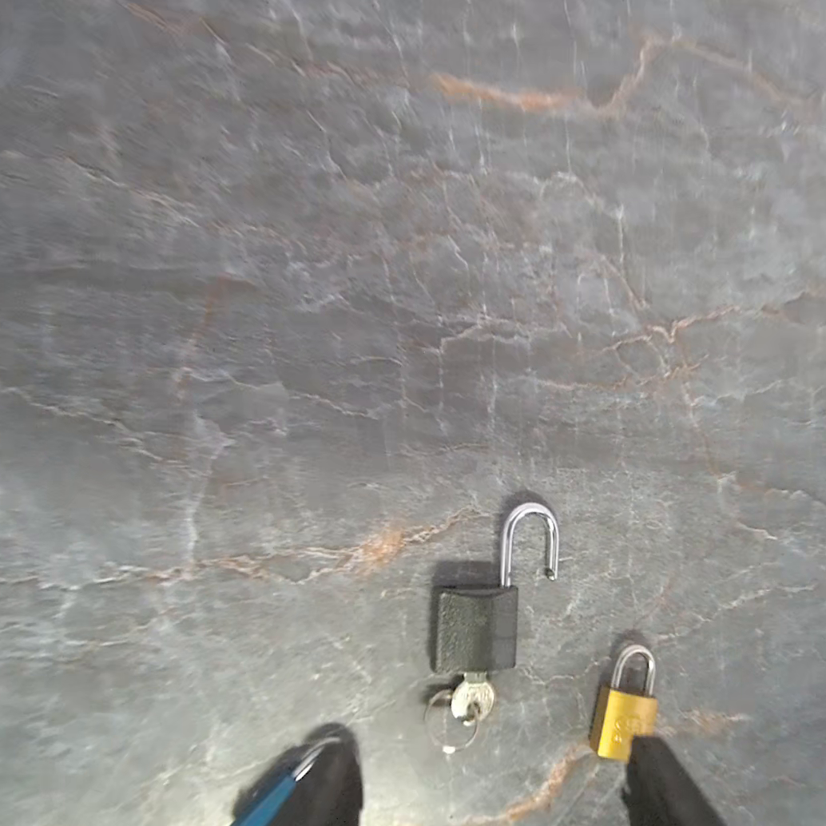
To place the brass padlock at 625,713 at the dark padlock at 476,610, which direction across the image would it travel, left or right? Return JSON. Answer: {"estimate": "left"}
Need to move the gripper away from the silver shackle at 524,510 — which way sideways should it go? Return JSON. Answer: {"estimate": "left"}
To drag the brass padlock at 625,713 across to the silver shackle, does it go up or down in the image? Return JSON. Answer: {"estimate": "up"}
